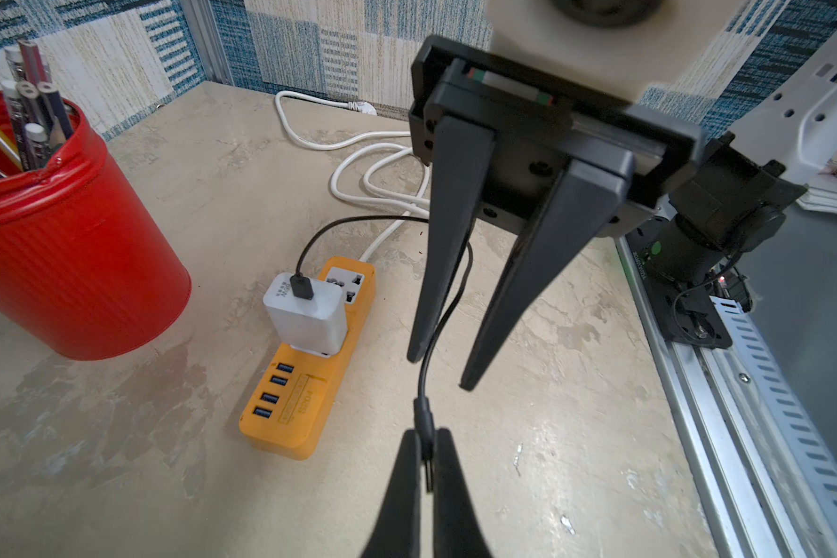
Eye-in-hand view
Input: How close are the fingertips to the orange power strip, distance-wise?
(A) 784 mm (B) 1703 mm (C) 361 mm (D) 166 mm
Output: D
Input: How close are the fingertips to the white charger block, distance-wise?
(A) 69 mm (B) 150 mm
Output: B
